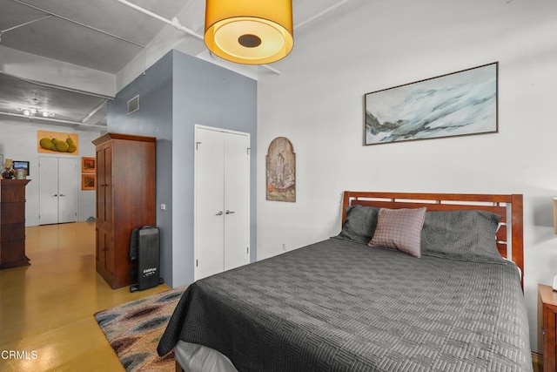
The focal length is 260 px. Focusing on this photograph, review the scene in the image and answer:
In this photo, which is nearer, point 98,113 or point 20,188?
point 20,188

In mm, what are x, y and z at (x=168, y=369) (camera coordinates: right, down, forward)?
(-837, 1396, 1990)

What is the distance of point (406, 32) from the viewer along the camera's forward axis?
2.71 meters

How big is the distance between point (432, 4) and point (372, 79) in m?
0.82

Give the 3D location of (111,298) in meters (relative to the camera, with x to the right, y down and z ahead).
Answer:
(-2.07, 1.39, 3.25)

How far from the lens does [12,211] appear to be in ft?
14.6

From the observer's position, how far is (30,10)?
10.6 feet

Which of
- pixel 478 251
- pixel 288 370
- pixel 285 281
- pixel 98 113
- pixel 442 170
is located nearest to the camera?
pixel 288 370

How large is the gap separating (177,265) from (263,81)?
3.13 m

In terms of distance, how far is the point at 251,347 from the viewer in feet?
4.19

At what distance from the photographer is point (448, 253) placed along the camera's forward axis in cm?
214

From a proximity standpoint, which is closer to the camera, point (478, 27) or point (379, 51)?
point (478, 27)

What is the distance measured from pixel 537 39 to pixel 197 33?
3.22m

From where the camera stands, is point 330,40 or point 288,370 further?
point 330,40

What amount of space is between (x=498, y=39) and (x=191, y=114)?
3.39m

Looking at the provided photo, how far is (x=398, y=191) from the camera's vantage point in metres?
2.80

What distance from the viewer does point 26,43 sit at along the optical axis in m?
4.01

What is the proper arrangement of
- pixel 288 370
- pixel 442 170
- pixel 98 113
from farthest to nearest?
pixel 98 113 → pixel 442 170 → pixel 288 370

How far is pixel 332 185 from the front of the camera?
134 inches

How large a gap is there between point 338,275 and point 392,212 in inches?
40.8

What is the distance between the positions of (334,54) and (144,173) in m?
3.06

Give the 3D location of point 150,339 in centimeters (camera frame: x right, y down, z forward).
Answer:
(-115, 138, 236)

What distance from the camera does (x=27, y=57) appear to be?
430 centimetres
